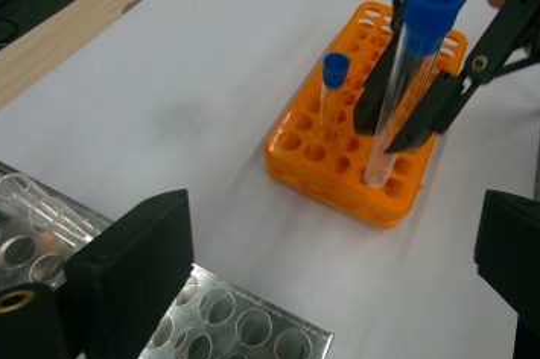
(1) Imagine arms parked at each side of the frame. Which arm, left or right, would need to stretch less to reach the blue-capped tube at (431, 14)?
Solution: right
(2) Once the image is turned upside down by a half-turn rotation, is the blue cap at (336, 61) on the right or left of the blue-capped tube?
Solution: right
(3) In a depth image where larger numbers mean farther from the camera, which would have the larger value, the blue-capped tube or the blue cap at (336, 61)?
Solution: the blue cap
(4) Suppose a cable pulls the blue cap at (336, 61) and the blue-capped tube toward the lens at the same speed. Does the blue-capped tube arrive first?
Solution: yes
